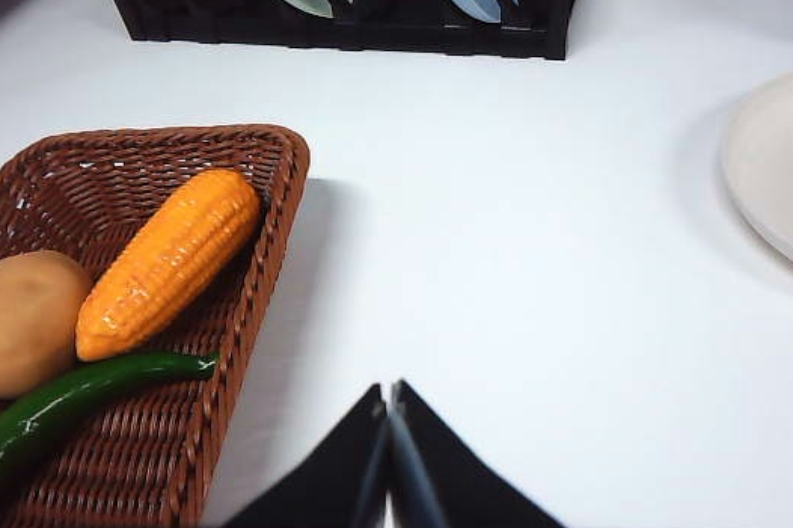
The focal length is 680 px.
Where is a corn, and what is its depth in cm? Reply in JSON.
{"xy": [171, 261], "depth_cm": 34.2}
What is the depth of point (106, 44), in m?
0.626
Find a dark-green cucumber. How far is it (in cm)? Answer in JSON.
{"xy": [24, 441], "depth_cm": 30.4}
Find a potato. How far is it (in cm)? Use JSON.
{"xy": [8, 322], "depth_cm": 31.2}
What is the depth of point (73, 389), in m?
0.318
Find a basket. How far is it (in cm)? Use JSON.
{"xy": [279, 169], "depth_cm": 37.4}
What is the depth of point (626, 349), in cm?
33.7
